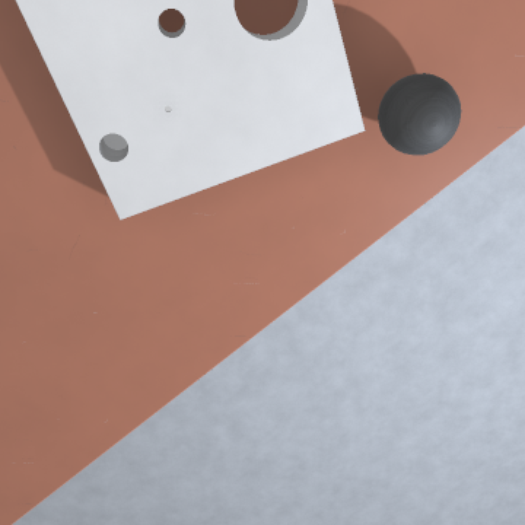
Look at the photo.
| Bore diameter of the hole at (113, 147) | 0.02m |
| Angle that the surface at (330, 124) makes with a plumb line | 90 deg |
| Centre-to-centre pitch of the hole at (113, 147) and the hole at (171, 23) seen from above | 0.09m |
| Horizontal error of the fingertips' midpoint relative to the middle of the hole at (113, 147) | 0.07m |
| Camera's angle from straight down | 28 deg |
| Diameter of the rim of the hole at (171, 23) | 0.02m |
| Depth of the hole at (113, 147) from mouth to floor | 0.03m |
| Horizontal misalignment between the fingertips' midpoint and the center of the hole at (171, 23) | 0.03m |
